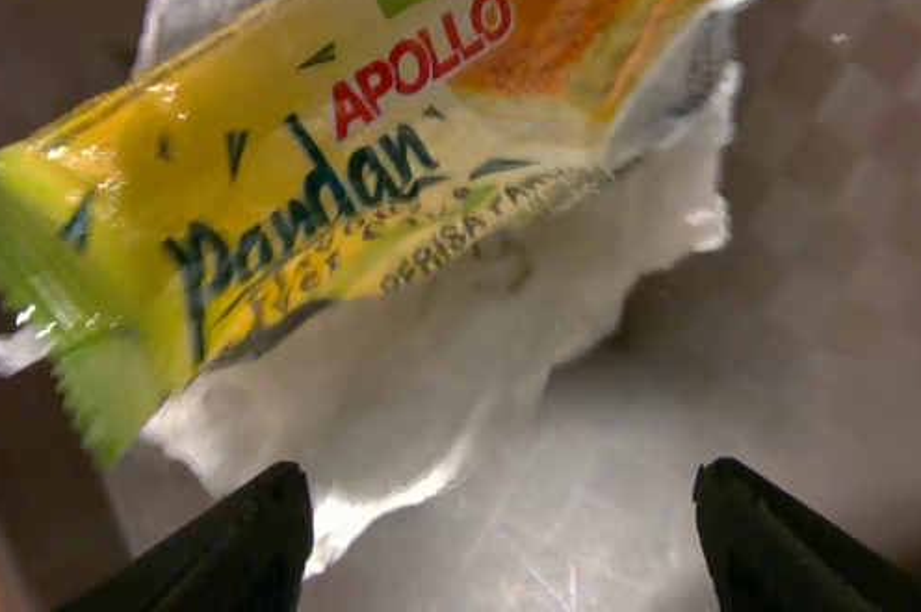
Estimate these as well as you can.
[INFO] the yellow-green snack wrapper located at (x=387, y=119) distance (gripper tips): 2.3 inches
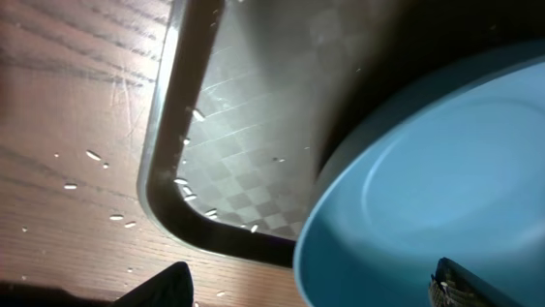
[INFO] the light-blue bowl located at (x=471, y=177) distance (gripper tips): 5.4 inches
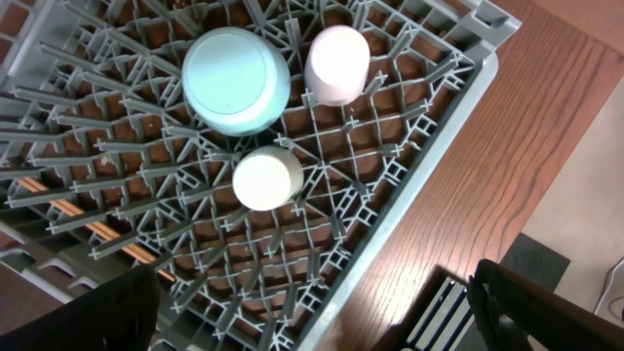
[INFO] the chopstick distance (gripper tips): 16.4 inches
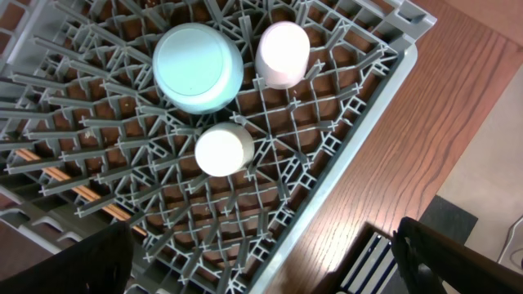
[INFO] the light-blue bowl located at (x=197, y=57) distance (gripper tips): 10.8 inches
